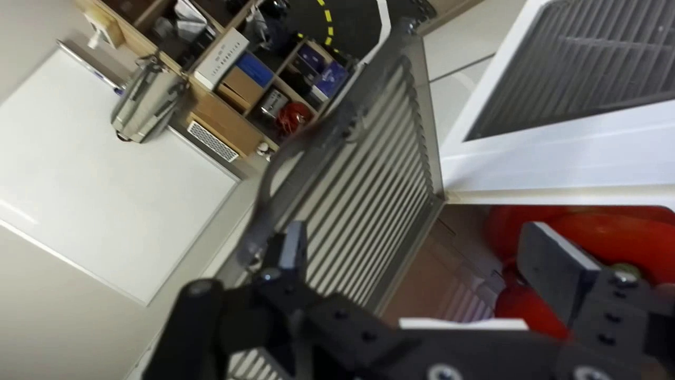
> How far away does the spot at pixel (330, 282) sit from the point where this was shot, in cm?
24.5 cm
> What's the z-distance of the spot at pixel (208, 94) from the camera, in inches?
75.3 in
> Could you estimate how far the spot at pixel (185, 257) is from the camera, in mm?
2160 mm
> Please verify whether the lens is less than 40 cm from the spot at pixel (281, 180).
Yes
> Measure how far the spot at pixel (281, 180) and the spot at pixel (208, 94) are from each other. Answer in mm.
1896 mm
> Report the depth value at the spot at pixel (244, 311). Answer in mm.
110 mm
